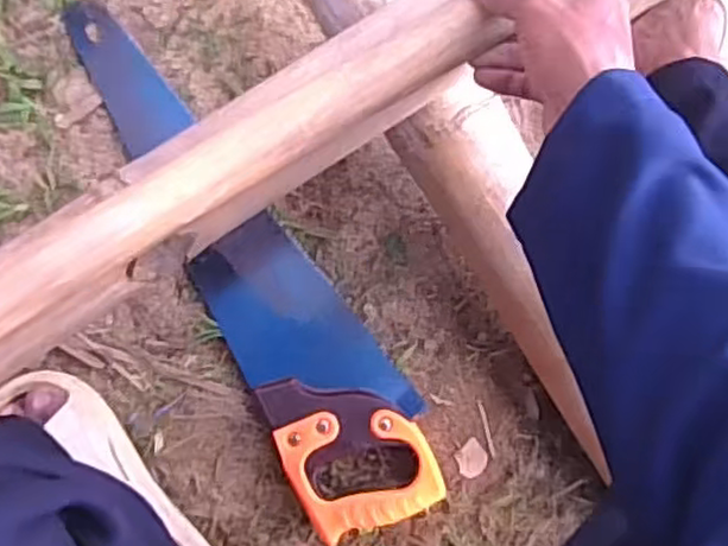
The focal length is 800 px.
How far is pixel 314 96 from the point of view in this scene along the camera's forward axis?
45.7cm

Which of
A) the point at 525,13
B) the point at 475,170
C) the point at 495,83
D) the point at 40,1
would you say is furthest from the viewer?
the point at 40,1

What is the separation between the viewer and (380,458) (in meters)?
0.70

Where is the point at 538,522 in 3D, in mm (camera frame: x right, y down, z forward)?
(159, 228, 730)

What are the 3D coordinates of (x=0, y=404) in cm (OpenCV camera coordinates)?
(-28.4, 10.3, 64.1)

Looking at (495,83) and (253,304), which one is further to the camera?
(253,304)

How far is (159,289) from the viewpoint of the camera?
2.254 feet

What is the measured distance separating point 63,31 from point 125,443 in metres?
0.35

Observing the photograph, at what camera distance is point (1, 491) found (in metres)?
0.27

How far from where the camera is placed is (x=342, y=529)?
2.225ft

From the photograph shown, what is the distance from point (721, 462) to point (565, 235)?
140 millimetres

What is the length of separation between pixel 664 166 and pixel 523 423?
397mm

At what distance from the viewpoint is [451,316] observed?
726 mm

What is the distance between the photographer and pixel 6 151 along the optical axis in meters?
0.67

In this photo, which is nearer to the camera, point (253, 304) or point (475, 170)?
point (475, 170)

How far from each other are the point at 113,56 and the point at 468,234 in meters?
0.34

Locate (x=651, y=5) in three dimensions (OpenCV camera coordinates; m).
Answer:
(0.249, -0.232, 0.683)

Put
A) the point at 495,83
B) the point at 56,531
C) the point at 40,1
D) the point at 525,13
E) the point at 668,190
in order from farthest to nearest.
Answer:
the point at 40,1, the point at 495,83, the point at 525,13, the point at 668,190, the point at 56,531

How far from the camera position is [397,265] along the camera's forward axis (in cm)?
72.0

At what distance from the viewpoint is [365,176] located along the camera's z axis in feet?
2.32

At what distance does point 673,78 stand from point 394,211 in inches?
10.09

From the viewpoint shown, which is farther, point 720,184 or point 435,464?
point 435,464

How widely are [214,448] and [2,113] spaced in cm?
32.9
